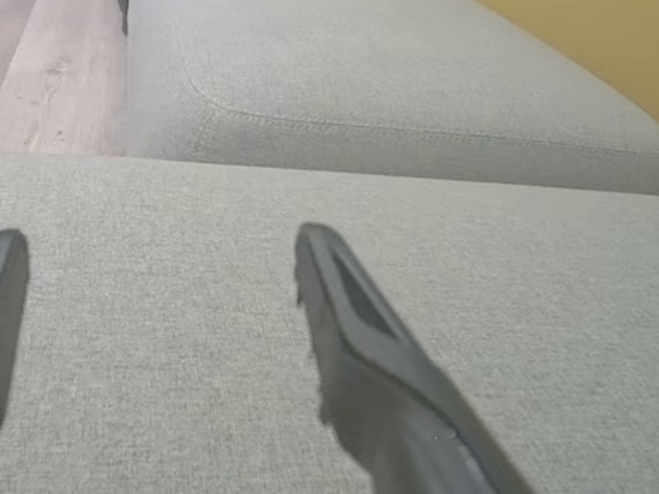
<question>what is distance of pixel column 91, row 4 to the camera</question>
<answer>1.973 m</answer>
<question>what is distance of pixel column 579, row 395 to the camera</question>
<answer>0.326 m</answer>
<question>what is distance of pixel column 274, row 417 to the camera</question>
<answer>0.271 m</answer>
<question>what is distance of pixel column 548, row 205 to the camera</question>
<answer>0.509 m</answer>
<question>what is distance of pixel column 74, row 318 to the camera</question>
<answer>0.286 m</answer>
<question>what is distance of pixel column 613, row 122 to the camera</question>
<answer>0.807 m</answer>
